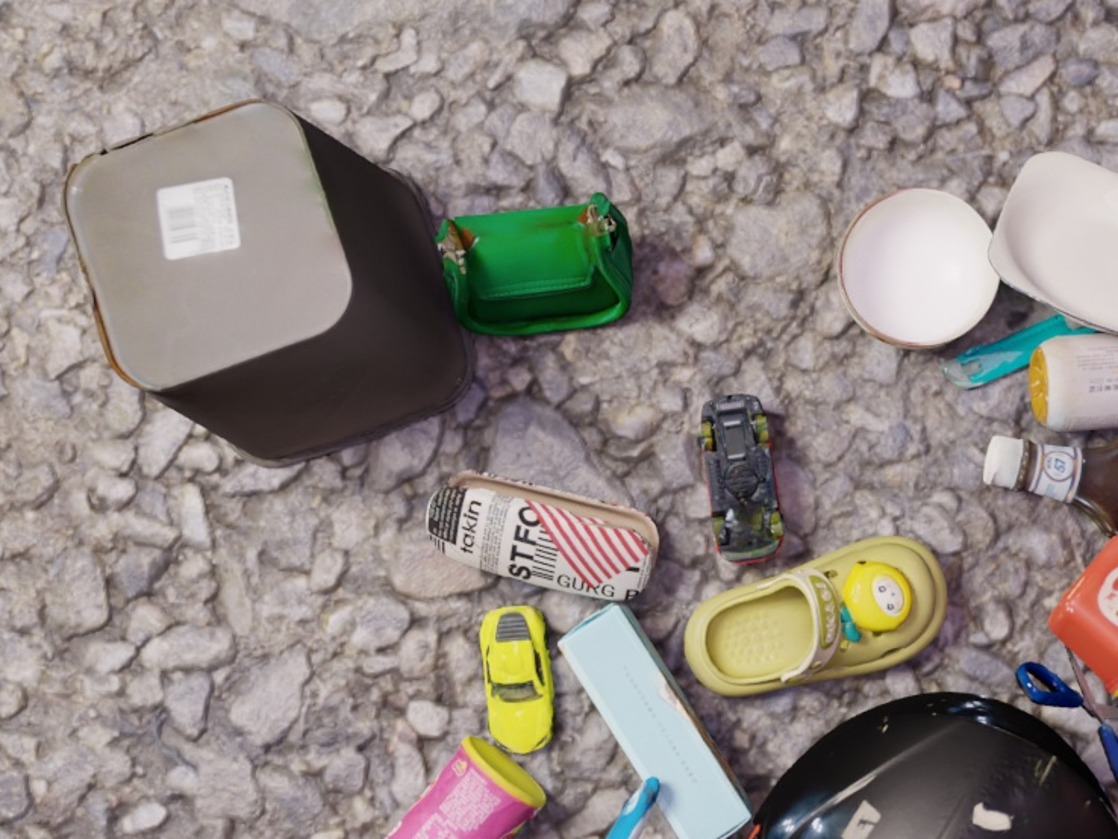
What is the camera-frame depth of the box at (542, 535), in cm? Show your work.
Edge pixels: (426, 509), (654, 564)
True span across the line of sight ≈ 16.7 cm
Span in pixels = √((654 - 426)² + (564 - 509)²) = 235 px
Focal length ≈ 1390 px
Distance = focal length · true span / span in pixels = 1390 · 16.7 / 235 = 98.8 cm
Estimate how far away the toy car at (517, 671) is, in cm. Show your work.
Edge pixels: (510, 605), (526, 754)
True span across the line of sight ≈ 10.6 cm
Span in pixels = √((526 - 510)² + (754 - 605)²) = 150 px
Distance = focal length · true span / span in pixels = 1390 · 10.6 / 150 = 98.2 cm
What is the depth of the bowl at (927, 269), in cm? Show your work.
Edge pixels: (836, 276), (998, 276)
True span across the line of sight ≈ 11.5 cm
Span in pixels = 998 - 836 = 162 px
Distance = focal length · true span / span in pixels = 1390 · 11.5 / 162 = 98.7 cm
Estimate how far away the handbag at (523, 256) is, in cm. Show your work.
Edge pixels: (442, 264), (632, 264)
True span across the line of sight ≈ 13.2 cm
Span in pixels = 632 - 442 = 190 px
Distance = focal length · true span / span in pixels = 1390 · 13.2 / 190 = 96.6 cm
